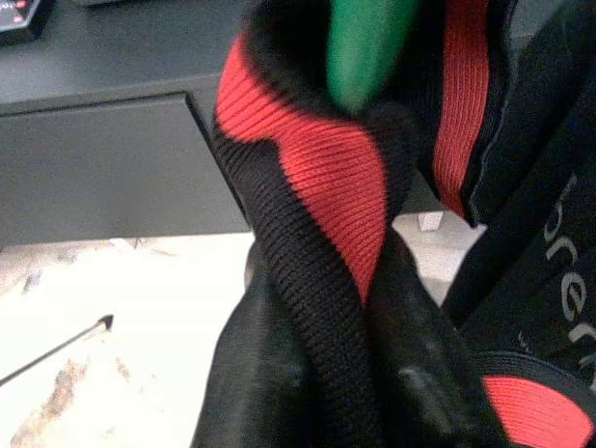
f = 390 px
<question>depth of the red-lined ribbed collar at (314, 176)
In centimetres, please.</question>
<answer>About 5.9 cm.</answer>
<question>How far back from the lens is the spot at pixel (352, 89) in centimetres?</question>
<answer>About 6.4 cm.</answer>
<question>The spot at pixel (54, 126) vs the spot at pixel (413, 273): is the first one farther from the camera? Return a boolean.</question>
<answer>True</answer>
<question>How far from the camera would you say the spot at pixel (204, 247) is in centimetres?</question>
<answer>About 95.4 cm.</answer>
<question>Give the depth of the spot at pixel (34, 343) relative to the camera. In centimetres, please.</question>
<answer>About 91.4 cm.</answer>
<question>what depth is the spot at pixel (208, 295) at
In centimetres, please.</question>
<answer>About 89.7 cm.</answer>
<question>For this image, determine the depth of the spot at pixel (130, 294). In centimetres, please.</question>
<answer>About 92.6 cm.</answer>
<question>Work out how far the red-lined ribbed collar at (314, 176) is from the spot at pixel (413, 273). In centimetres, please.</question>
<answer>About 2.4 cm.</answer>
